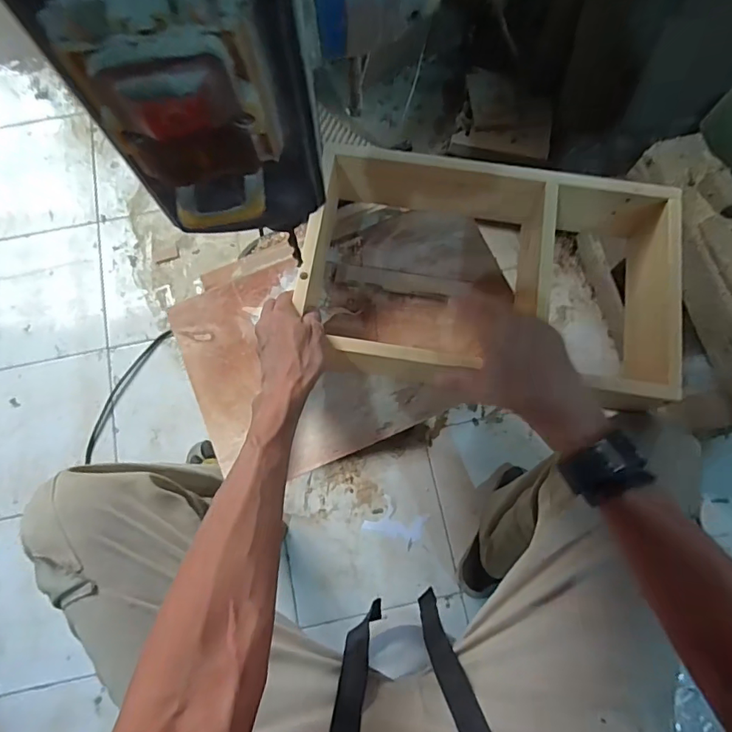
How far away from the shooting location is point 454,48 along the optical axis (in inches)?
44.91

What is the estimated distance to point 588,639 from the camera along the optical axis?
0.446 meters

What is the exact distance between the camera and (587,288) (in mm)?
1021

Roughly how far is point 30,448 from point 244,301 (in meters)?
0.671

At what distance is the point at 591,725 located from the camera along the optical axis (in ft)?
1.273

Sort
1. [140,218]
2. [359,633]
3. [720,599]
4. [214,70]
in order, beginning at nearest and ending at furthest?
[214,70] < [720,599] < [359,633] < [140,218]

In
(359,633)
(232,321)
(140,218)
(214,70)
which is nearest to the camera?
(214,70)

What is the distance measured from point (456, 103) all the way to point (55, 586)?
117.4 centimetres

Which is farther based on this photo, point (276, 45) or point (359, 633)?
point (359, 633)

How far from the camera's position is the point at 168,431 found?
954mm

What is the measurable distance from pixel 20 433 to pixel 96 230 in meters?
0.453

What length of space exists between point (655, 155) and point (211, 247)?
2.722 ft

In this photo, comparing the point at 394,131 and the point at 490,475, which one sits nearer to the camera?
the point at 490,475

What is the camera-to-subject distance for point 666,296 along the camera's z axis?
0.503m

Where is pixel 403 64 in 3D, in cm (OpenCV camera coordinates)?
(8.9, -70.7, 113.7)

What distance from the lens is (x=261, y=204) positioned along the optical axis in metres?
0.158

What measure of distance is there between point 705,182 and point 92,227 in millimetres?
1153

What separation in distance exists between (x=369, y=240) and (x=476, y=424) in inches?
19.19

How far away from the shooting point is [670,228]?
0.506 m

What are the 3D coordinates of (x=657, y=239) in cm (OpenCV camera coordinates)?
(31.4, -13.6, 52.2)

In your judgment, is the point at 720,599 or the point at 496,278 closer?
the point at 720,599

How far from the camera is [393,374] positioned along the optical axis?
0.553 metres

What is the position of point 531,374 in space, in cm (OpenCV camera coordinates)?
(13.2, 0.7, 38.6)
